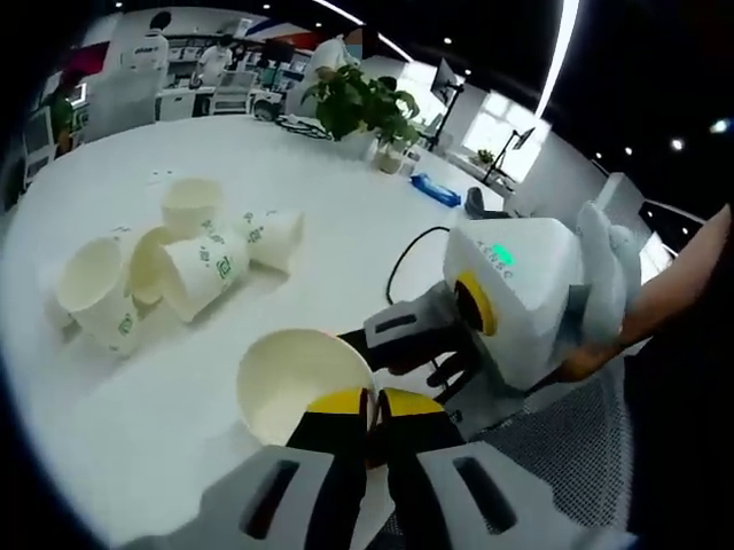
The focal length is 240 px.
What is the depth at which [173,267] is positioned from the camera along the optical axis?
0.142m

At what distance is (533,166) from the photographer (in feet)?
12.504

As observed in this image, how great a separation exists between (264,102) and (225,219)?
91.4cm

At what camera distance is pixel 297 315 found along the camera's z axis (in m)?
0.239

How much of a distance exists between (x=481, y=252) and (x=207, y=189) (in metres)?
0.254

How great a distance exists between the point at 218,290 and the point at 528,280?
0.222 metres

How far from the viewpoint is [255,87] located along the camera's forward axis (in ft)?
6.626

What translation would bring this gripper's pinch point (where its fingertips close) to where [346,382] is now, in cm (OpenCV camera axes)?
(-1.2, 1.0, 0.4)

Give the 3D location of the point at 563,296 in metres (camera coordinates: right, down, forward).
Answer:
(0.065, 0.007, 0.063)

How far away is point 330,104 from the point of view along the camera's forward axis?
60.8cm

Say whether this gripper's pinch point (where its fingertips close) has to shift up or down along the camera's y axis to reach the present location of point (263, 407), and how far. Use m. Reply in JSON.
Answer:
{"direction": "down", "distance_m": 0.023}

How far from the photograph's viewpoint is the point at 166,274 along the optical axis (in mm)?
152

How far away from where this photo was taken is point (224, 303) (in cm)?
21.0

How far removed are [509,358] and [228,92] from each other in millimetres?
3186

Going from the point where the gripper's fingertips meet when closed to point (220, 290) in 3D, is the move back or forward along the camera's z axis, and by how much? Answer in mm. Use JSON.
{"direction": "forward", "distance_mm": 67}

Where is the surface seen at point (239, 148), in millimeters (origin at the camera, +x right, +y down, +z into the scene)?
(-352, -334, 503)

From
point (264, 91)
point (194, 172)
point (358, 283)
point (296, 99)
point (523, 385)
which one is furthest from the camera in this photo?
point (264, 91)

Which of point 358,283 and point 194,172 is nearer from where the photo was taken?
point 358,283

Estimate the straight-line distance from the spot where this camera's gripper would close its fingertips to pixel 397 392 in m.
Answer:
0.024

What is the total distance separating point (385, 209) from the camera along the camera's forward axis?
51.5cm

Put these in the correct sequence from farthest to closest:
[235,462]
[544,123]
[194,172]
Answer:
[544,123]
[194,172]
[235,462]

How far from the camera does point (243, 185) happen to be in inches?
14.90

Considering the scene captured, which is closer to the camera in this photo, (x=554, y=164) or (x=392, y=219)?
(x=392, y=219)

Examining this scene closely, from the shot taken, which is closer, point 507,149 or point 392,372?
point 392,372

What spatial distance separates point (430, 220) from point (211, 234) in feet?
1.603

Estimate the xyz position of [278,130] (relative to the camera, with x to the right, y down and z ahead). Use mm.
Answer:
(-361, -553, 753)

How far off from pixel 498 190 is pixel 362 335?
11.065ft
